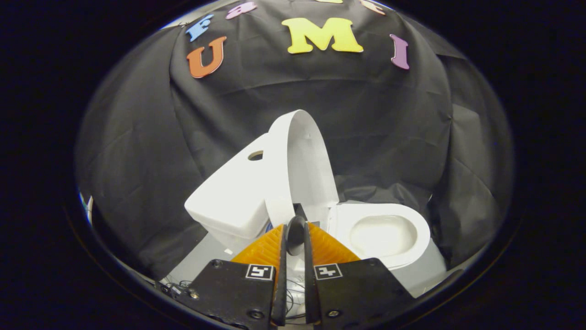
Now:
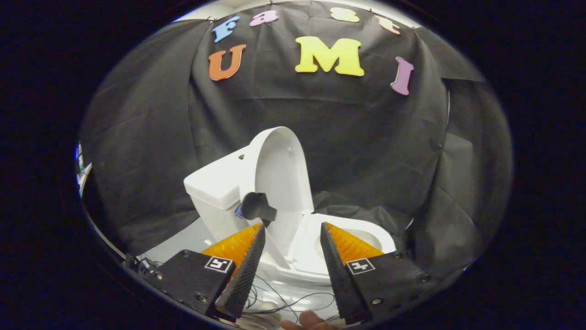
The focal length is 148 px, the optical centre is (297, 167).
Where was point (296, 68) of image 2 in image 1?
[289, 49]
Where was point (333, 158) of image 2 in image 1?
[345, 140]
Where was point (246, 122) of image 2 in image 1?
[243, 116]
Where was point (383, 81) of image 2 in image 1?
[384, 56]
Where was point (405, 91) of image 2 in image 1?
[406, 66]
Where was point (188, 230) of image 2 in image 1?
[205, 242]
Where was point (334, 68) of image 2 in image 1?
[331, 46]
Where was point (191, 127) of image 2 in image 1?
[183, 133]
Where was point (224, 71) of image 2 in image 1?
[207, 66]
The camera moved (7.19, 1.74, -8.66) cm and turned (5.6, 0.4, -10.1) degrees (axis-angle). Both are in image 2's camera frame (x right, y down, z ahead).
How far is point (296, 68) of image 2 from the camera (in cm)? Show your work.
Match in image 1: (289, 49)
Lens distortion: too large to triangulate
Estimated depth ≈ 66.1 cm
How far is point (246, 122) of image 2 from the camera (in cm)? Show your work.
Match in image 1: (243, 116)
Lens distortion: too large to triangulate
Estimated depth ≈ 92.7 cm
